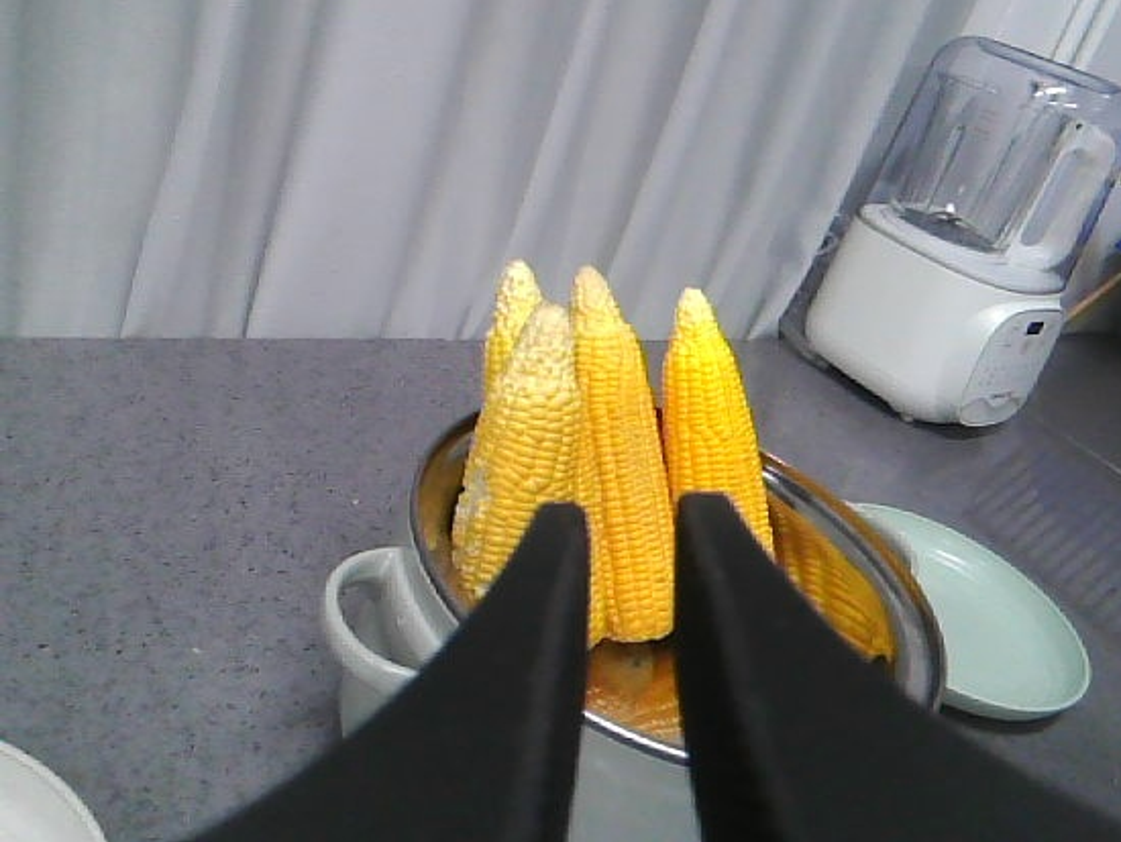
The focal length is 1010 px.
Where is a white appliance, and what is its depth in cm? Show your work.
Pixel: (934, 304)
Edges: (873, 184), (1067, 278)
Size in pixels = sqrt((1067 - 873)**2 + (278 - 184)**2) = 216 px
Real size ~ 21.3 cm
Distance from the camera = focal length * real size / size in pixels = 1010 * 21.3 / 216 = 99.6 cm
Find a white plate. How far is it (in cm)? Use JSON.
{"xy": [1016, 659], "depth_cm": 69.9}
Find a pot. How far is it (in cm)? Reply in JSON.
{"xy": [632, 777], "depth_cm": 33.9}
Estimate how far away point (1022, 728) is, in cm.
63.8
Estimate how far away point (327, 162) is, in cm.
71.6
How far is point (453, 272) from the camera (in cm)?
84.2
